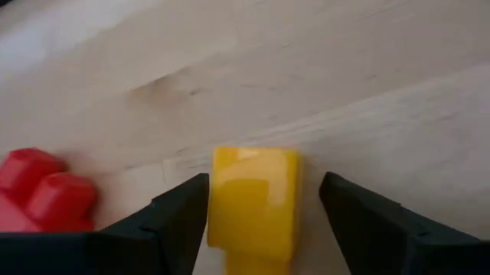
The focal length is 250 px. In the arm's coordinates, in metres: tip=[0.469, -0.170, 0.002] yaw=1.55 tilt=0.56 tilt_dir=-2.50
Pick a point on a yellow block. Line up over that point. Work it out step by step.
Yellow block: pixel (254, 196)
Where the gripper would land: (270, 180)
Offset right in the image ≈ -0.001 m
Offset up in the image ≈ -0.004 m
Image right, in the arm's axes = (cos(yaw), sin(yaw)) = (cos(1.55), sin(1.55)) = (0.021, 1.000)
Image up, in the arm's axes = (-sin(yaw), cos(yaw)) = (-1.000, 0.021)
Move = offset right × image right + offset up × image up = -0.001 × (0.021, 1.000) + (-0.004) × (-1.000, 0.021) = (0.004, -0.001) m
Goal = tip + move = (0.469, -0.170) + (0.004, -0.001) = (0.473, -0.171) m
Length of the move = √(0.004² + (-0.001)²) = 0.004 m
Lined up to begin with (within 0.02 m)? 0.004 < 0.02, so yes
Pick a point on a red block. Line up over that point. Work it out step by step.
Red block: pixel (42, 194)
Where the gripper would land: (270, 180)
Offset right in the image ≈ -0.113 m
Offset up in the image ≈ -0.009 m
Image right, in the arm's axes = (cos(yaw), sin(yaw)) = (cos(1.55), sin(1.55)) = (0.021, 1.000)
Image up, in the arm's axes = (-sin(yaw), cos(yaw)) = (-1.000, 0.021)
Move = offset right × image right + offset up × image up = -0.113 × (0.021, 1.000) + (-0.009) × (-1.000, 0.021) = (0.007, -0.113) m
Goal = tip + move = (0.469, -0.170) + (0.007, -0.113) = (0.476, -0.283) m
Length of the move = √(0.007² + (-0.113)²) = 0.113 m
Lined up to begin with (within 0.02 m)? 0.113 ≥ 0.02, so no
